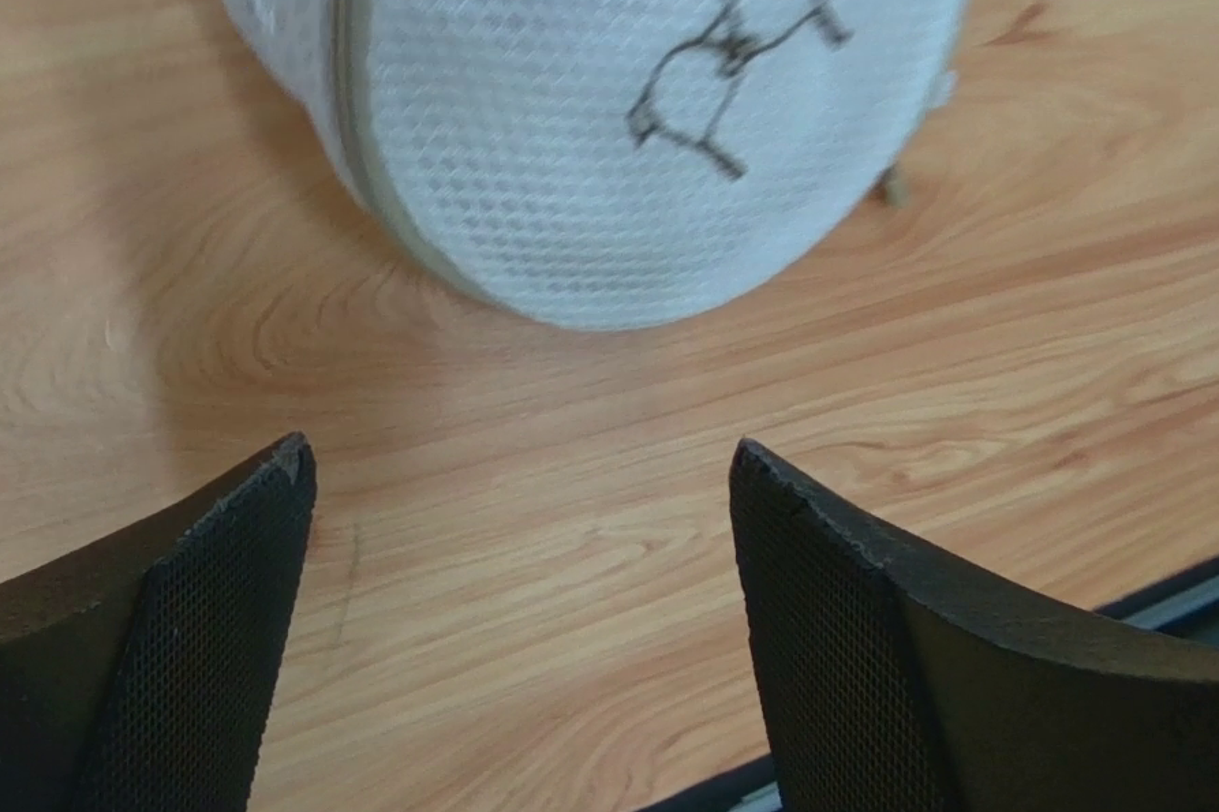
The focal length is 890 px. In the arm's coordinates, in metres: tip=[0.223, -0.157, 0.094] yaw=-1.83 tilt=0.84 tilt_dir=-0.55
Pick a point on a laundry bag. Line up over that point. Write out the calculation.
Laundry bag: pixel (604, 44)
Spot straight below the gripper: (424, 397)
Gap right in the image ≈ 0.027 m
Gap up in the image ≈ 0.078 m
Image right, in the arm's axes = (cos(yaw), sin(yaw)) = (cos(-1.83), sin(-1.83)) = (-0.256, -0.967)
Image up, in the arm's axes = (-sin(yaw), cos(yaw)) = (0.967, -0.256)
Move = gap right × image right + gap up × image up = 0.027 × (-0.256, -0.967) + 0.078 × (0.967, -0.256) = (0.069, -0.046) m
Target = tip + move = (0.223, -0.157) + (0.069, -0.046) = (0.292, -0.203) m
Length of the move = √(0.069² + (-0.046)²) = 0.083 m
Lined up before moving (within 0.02 m)? 0.083 ≥ 0.02, so no
